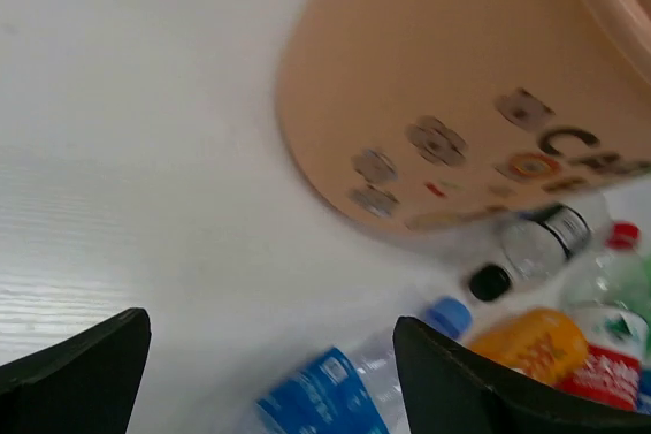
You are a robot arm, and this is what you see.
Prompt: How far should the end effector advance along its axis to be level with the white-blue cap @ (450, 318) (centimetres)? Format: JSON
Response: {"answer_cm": 10.8}

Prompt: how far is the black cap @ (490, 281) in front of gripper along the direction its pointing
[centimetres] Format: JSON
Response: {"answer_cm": 14.3}

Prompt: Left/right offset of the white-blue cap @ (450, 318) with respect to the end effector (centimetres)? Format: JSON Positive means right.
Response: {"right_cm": 12.8}

